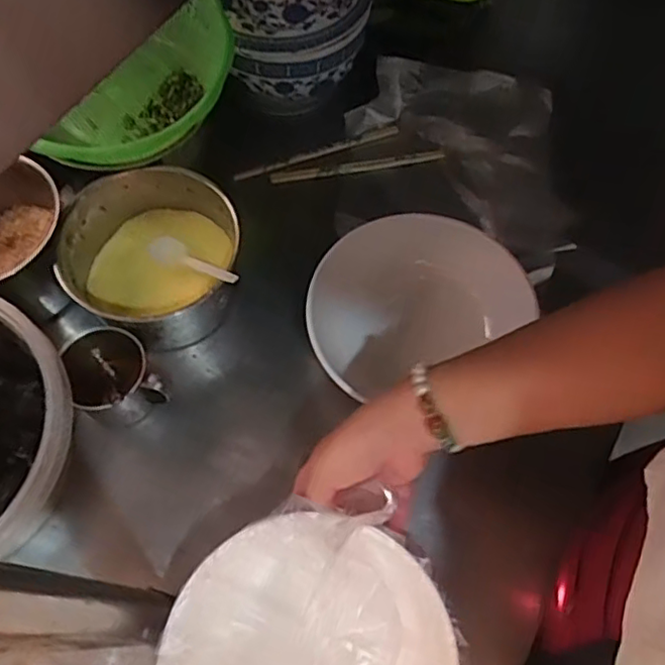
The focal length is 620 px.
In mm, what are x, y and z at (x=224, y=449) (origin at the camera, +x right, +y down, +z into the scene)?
(-96, 104, 553)

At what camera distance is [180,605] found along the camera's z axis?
1.382 feet

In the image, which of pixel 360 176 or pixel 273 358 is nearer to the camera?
pixel 273 358

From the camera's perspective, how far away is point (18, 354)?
50.5 cm

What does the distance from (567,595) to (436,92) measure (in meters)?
0.526

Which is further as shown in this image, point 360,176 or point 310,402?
point 360,176

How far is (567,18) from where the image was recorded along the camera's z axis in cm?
89.7

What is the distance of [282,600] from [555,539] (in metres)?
0.230

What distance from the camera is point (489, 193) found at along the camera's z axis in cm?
65.6

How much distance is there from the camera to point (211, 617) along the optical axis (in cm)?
43.4

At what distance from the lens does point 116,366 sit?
1.845 ft

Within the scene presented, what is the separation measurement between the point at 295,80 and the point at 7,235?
1.064ft

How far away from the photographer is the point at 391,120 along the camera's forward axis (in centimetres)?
69.7

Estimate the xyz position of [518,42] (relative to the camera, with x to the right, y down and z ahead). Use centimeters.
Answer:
(28.9, -45.0, 94.2)

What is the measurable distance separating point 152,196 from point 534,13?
635 millimetres

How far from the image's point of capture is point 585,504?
511mm

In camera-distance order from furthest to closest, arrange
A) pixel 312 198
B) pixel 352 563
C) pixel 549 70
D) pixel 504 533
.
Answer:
1. pixel 549 70
2. pixel 312 198
3. pixel 504 533
4. pixel 352 563

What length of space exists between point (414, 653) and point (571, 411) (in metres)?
0.199

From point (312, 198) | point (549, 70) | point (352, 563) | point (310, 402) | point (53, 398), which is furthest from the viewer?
point (549, 70)

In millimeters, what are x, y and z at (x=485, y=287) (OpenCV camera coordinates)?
(138, -41, 550)

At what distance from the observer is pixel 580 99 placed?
1.197 m

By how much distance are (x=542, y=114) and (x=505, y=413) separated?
0.441m
